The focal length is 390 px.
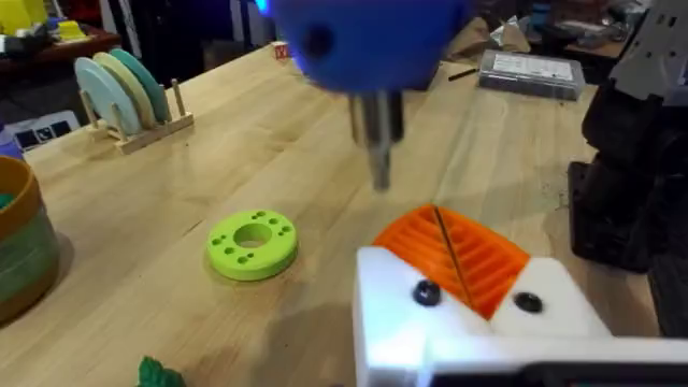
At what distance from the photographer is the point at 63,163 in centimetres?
53.0

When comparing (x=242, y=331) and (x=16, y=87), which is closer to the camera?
(x=242, y=331)

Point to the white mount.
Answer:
(419, 326)

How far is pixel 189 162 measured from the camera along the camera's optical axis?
538 mm

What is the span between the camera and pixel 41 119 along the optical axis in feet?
4.541

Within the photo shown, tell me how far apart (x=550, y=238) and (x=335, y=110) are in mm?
408

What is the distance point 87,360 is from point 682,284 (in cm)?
51.9

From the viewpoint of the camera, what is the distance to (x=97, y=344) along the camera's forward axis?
0.313m

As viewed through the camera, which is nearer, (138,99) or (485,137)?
(138,99)

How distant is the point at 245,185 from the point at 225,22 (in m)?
2.251

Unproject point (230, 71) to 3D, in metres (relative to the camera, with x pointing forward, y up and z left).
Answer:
(0.844, 0.272, 0.238)

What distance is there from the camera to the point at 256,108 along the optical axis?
69.5 centimetres

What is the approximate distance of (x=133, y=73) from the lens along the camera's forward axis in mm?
545

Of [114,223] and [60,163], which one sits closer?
[114,223]

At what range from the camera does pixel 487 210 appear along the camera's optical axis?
467 mm

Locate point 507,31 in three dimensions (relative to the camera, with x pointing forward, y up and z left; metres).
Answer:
(1.098, 0.465, -0.468)

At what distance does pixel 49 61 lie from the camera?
136.9cm

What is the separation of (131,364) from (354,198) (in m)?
0.283
